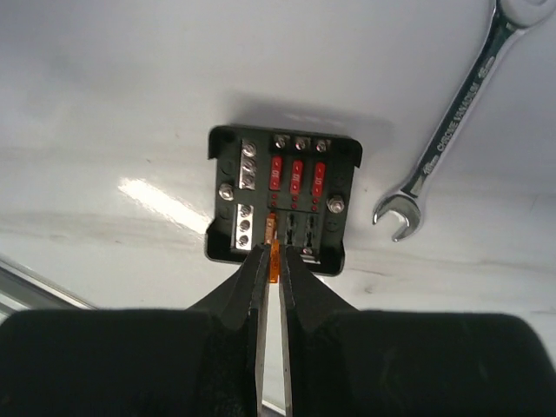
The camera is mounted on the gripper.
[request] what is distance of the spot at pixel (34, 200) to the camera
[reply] 0.256 m
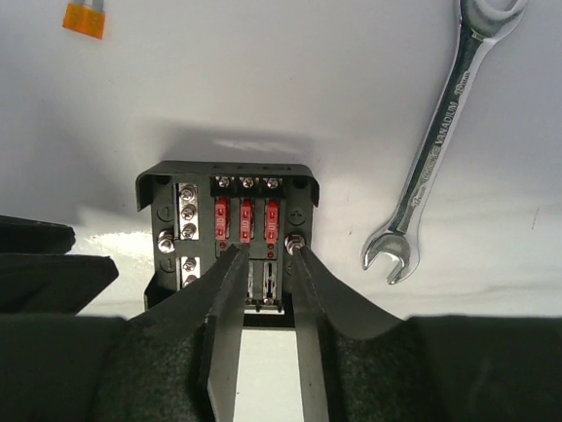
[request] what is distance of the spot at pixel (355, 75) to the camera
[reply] 0.198 m
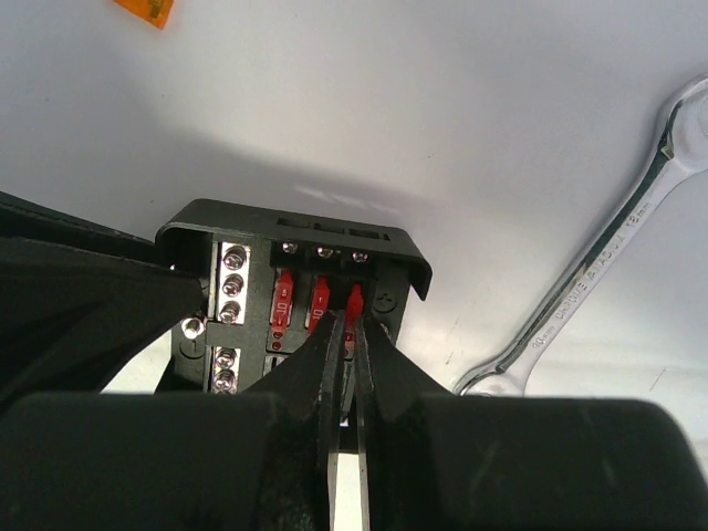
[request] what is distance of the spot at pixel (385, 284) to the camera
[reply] 0.151 m
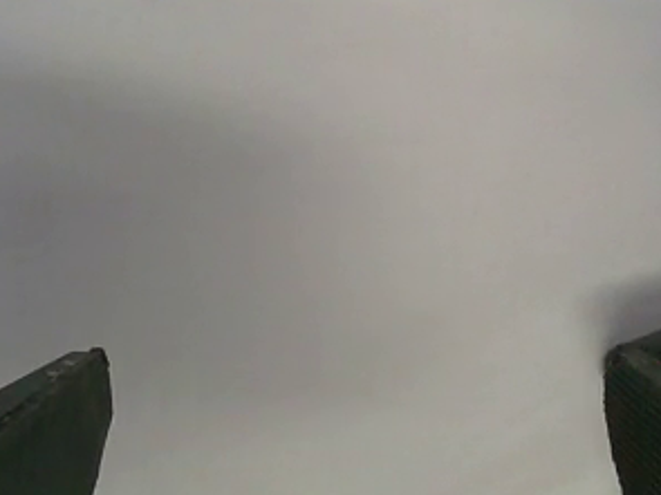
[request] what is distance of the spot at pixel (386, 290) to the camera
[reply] 0.258 m
